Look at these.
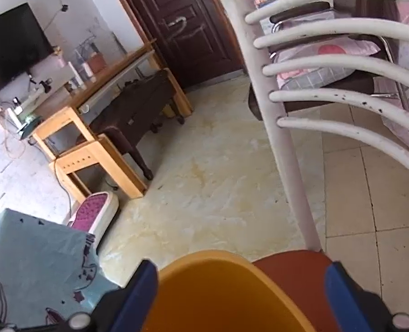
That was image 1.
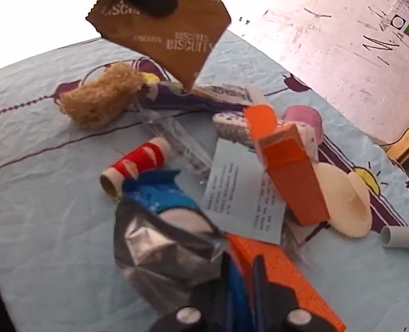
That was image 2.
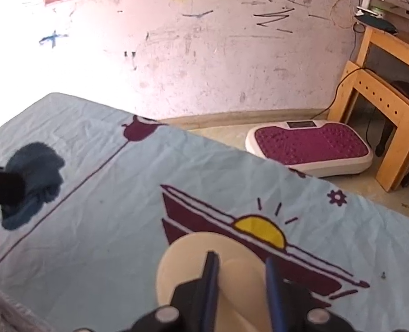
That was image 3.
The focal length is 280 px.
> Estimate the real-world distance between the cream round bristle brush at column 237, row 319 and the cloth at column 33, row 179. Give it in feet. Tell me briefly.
I'd say 0.4 ft.
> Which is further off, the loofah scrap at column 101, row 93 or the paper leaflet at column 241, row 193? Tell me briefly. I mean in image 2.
Farther: the loofah scrap
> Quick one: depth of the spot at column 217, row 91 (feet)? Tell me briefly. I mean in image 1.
8.5 ft or so.
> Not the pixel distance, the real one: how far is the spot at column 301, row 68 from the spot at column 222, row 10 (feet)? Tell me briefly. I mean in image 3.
Roughly 1.9 ft in a straight line.
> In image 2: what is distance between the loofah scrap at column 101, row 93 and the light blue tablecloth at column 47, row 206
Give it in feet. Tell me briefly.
It's about 0.3 ft.
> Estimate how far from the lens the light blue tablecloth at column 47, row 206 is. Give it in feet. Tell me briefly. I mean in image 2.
It's 0.6 ft away.
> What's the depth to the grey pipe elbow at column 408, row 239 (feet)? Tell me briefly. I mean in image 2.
0.6 ft.
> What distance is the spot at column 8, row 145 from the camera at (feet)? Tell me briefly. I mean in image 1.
Its depth is about 5.2 ft.
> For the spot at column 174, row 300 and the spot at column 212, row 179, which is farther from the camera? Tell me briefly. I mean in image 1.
The farther one is the spot at column 212, row 179.
